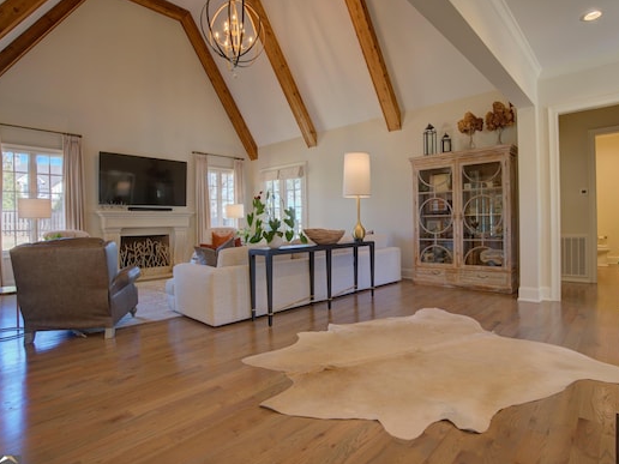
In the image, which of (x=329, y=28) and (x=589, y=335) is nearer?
(x=589, y=335)

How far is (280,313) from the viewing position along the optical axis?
12.5 ft

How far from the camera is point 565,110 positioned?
389cm

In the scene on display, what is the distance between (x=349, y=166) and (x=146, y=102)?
500 centimetres

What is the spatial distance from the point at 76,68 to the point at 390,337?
270 inches

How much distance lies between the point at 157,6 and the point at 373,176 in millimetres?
5347

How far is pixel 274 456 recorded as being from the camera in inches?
58.4

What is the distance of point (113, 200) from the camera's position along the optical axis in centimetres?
666

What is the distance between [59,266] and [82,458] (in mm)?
1961

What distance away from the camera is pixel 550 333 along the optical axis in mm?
2859

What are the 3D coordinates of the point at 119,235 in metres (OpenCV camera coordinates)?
(-3.50, 0.06, 6.68)

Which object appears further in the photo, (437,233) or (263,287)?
(437,233)

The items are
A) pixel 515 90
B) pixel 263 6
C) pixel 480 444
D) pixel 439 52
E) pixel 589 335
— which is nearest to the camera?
pixel 480 444

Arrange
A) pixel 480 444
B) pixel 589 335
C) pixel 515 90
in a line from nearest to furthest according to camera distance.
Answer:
1. pixel 480 444
2. pixel 589 335
3. pixel 515 90

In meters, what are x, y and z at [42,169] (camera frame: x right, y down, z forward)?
(-4.40, -1.04, 6.03)

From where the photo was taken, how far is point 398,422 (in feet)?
5.45

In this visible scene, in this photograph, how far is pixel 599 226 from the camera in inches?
277

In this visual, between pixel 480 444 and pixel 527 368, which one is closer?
pixel 480 444

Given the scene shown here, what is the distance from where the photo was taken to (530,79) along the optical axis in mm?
3786

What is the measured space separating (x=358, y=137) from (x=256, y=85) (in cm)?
263

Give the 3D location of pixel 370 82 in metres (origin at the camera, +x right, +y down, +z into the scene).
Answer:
(1.05, -2.58, 5.89)

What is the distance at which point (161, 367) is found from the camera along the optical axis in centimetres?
248

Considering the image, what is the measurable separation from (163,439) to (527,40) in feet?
14.3
